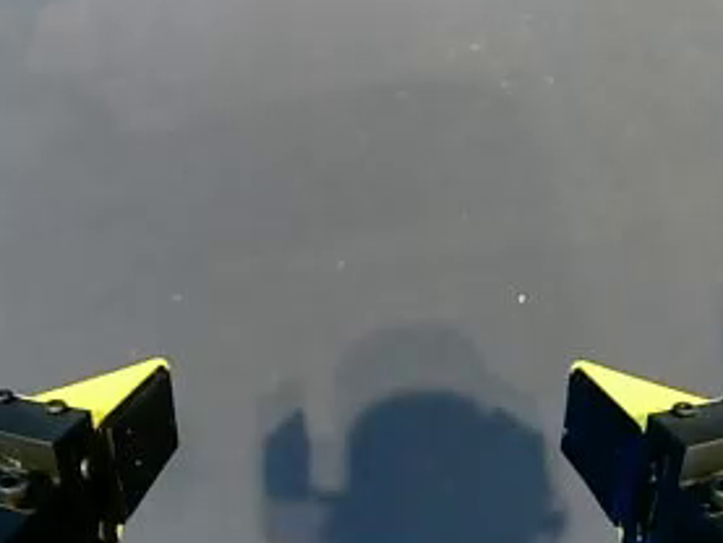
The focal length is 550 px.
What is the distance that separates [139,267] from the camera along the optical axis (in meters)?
0.272

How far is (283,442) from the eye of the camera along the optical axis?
0.249 m

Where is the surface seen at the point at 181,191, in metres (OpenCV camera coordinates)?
(-0.095, -0.040, 0.277)

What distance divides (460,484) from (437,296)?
90 mm

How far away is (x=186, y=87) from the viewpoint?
0.947ft

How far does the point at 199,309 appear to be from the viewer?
10.41 inches

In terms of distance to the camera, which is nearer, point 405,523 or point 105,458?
point 105,458

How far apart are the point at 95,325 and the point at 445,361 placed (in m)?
0.179

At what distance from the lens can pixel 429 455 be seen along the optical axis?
0.242 meters

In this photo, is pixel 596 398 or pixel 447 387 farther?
pixel 447 387

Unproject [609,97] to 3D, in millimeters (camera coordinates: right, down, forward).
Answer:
(134, -89, 264)

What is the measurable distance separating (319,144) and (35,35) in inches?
9.21

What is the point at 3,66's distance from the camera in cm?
31.0

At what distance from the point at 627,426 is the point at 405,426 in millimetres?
165

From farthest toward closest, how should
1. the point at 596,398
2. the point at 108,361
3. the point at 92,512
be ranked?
the point at 108,361, the point at 596,398, the point at 92,512

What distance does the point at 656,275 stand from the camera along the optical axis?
0.803 ft

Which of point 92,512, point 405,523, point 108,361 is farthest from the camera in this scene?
point 108,361

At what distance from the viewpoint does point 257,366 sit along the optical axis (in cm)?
25.7

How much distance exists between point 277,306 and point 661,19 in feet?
0.900

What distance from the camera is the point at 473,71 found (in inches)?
10.77

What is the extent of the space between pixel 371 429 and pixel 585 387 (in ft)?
0.505

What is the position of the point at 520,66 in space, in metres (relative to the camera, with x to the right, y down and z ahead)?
(0.086, -0.108, 0.272)
